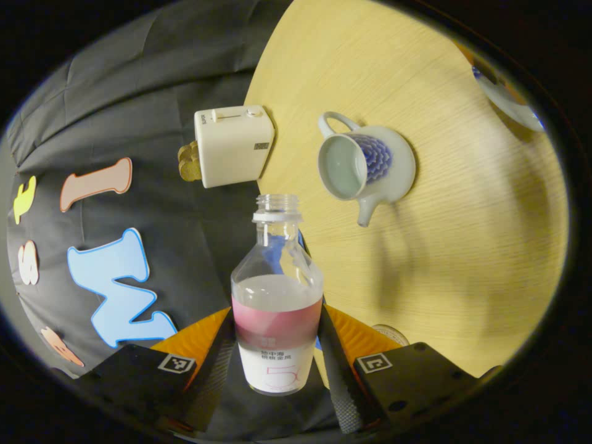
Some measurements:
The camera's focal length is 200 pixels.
Input: how far away is pixel (159, 298) from the camera in this shot
I need it in mm. Roughly is fine.
Output: 392
Input: Identify whichever of the teapot at (364, 163) and pixel (176, 148) lies farther from the camera.
Output: pixel (176, 148)
Input: which is deeper pixel (416, 182) or pixel (218, 356)
Output: pixel (416, 182)
Input: What's the depth of pixel (373, 104) in this frame in mm? Roughly is fine.
Output: 160
Input: I'd like the distance from the camera to pixel (257, 266). I need it in mm. Roughly is fine.
Output: 110
Input: How far away does pixel (362, 155) sit from the point where this was shot in mm? Roughly is fine.
Output: 126
Input: Tell me how far it is between pixel (257, 266) and the teapot at (364, 163). I need it in mm. Roughly is fine.
Output: 106
